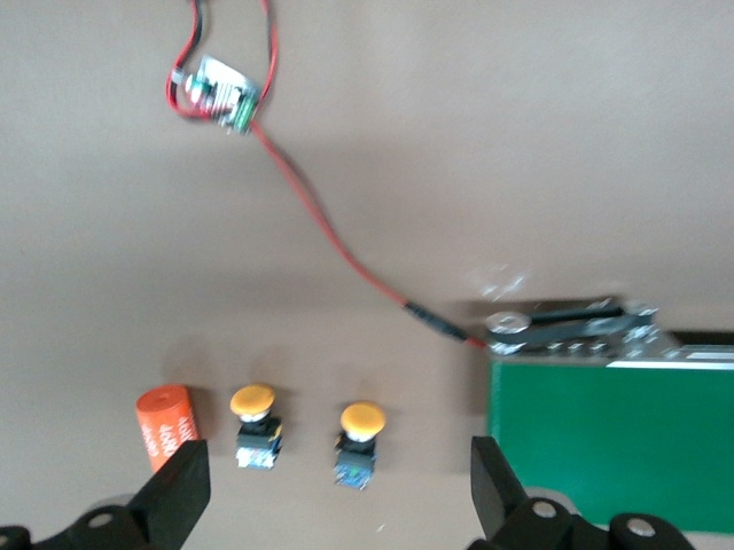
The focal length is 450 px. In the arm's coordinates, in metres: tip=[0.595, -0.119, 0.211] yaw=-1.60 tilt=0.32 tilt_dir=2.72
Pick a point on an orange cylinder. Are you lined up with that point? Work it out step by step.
Orange cylinder: at (166, 426)
Spot straight below the gripper: (391, 255)
Gap right in the picture: about -0.206 m
Gap up in the picture: about -0.158 m
Picture right, in the arm's axes = (cos(yaw), sin(yaw)) = (cos(-1.60), sin(-1.60)) = (-0.029, -1.000)
Picture up, in the arm's axes = (-sin(yaw), cos(yaw)) = (1.000, -0.029)
Move = gap right * picture right + gap up * picture up = -0.206 * (-0.029, -1.000) + (-0.158) * (1.000, -0.029) = (-0.152, 0.211) m
Target = tip + move = (0.595, -0.119) + (-0.152, 0.211) = (0.443, 0.092) m
Distance to move = sqrt((-0.152)^2 + 0.211^2) = 0.260 m
Lined up (within 0.02 m)? 0.260 >= 0.02, so no
